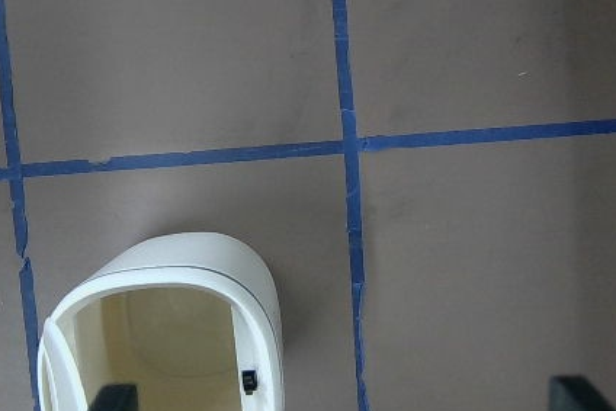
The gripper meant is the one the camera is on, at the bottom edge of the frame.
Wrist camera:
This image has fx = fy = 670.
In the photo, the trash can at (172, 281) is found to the left of the gripper.
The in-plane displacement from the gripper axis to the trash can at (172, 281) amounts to 0.075 m left and 0.029 m down.
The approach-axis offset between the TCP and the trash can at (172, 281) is 0.196 m.
